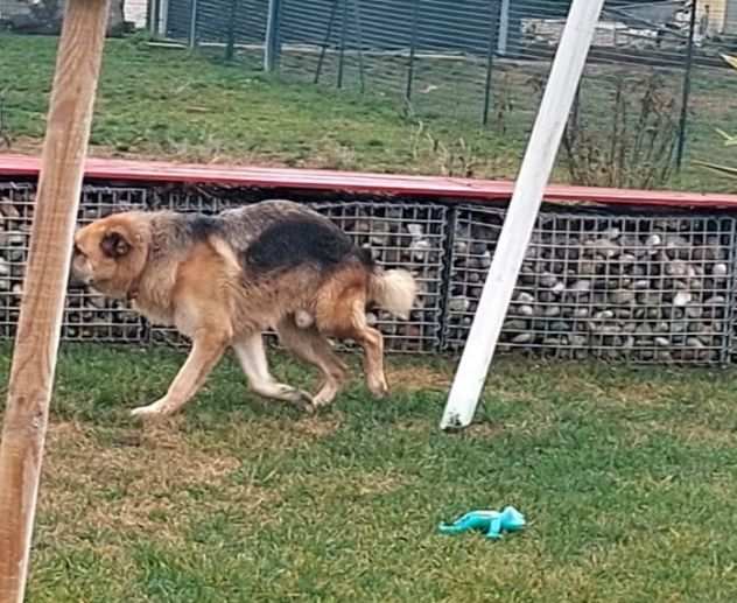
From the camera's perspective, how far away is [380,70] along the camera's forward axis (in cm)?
1961

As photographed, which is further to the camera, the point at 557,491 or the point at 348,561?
the point at 557,491

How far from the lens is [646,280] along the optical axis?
8211 mm

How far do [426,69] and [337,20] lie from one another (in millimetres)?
1691

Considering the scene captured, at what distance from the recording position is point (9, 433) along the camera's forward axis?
2.94 m

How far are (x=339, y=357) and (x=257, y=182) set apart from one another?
0.95m

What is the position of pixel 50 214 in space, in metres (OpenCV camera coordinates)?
(-0.57, -0.16, 2.87)

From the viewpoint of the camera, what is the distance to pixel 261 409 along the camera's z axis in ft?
21.7

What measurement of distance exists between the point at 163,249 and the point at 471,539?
2.24 meters

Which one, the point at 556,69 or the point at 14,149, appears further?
the point at 14,149

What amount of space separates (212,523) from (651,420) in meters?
2.50

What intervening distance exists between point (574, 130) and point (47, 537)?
7.58 meters

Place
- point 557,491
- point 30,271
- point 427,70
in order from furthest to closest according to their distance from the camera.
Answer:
1. point 427,70
2. point 557,491
3. point 30,271

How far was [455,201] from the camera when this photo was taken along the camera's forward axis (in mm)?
8016

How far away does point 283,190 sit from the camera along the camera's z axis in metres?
7.88

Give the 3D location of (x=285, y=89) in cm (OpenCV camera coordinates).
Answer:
(-99, -253, 1916)

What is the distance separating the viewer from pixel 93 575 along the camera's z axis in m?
4.40

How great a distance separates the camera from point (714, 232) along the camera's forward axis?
824 centimetres

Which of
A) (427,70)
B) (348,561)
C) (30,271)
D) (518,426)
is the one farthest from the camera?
(427,70)

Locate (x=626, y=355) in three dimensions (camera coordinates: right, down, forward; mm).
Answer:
(1315, 273, 8195)

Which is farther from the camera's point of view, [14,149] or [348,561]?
[14,149]

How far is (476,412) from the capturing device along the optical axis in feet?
21.8

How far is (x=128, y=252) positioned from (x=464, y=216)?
2108mm
